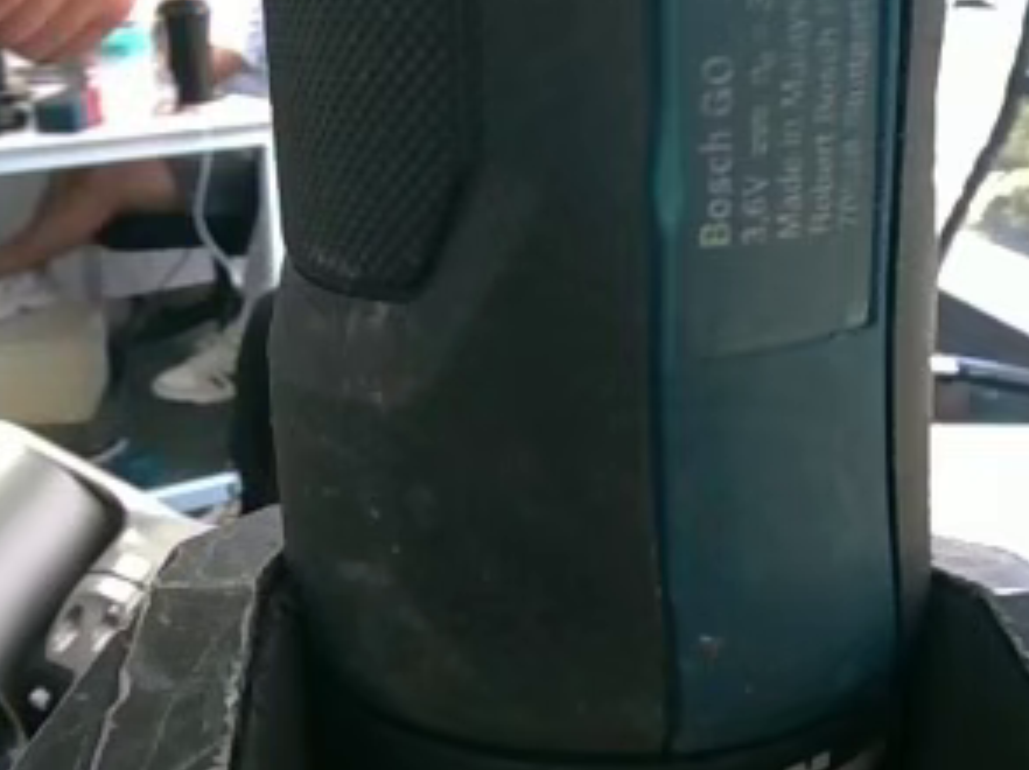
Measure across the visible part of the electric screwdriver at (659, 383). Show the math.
True size ≈ 3.5 cm
Endpoints: (274, 383), (925, 383)
Size in the image = 925 - 274 = 651 px
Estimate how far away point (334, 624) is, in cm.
7.9
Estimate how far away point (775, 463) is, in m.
0.07
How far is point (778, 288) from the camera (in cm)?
6.7
